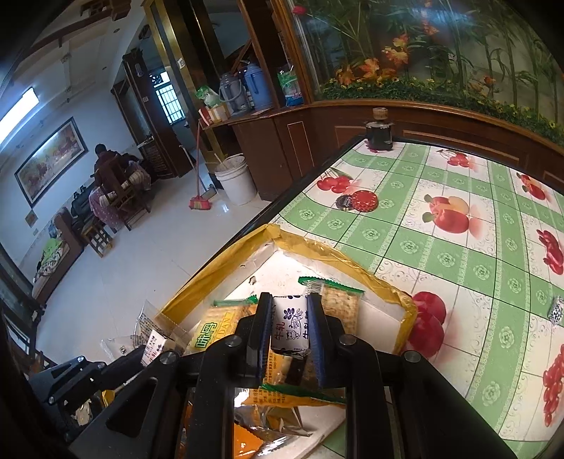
Pixel x=272, y=88 lies at roughly 1.1 m from the camera.
Pixel x=191, y=242 lies at roughly 1.7 m from the camera.
Pixel x=279, y=64 lies at roughly 1.1 m from the camera.
Pixel x=288, y=170 lies at roughly 1.4 m from the camera.
